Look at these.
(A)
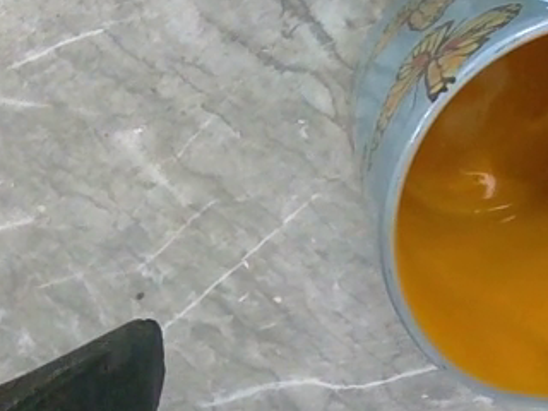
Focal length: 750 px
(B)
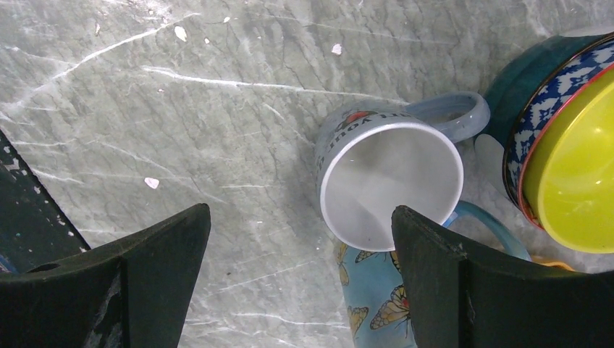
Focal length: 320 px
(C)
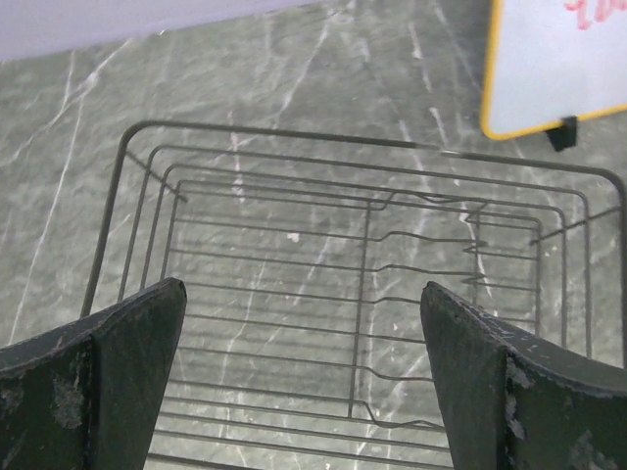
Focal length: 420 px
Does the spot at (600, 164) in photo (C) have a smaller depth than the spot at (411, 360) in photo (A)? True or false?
false
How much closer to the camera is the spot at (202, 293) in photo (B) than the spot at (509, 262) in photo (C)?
14.4 cm
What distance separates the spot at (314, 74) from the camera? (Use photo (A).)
approx. 24.7 cm
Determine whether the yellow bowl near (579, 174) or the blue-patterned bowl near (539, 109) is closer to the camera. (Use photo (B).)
the blue-patterned bowl
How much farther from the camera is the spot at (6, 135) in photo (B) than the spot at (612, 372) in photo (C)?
13.1 cm
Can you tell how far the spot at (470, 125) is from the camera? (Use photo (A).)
approx. 24.4 cm
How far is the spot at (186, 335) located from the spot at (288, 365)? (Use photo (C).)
approx. 10.5 cm
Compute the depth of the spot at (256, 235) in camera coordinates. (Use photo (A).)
approx. 26.8 cm
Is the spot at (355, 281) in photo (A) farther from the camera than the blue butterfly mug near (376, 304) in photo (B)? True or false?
true
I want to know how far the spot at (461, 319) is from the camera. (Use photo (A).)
approx. 17.0 cm
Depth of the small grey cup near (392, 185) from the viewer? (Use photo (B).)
approx. 18.1 cm
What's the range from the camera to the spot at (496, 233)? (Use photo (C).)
approx. 43.3 cm
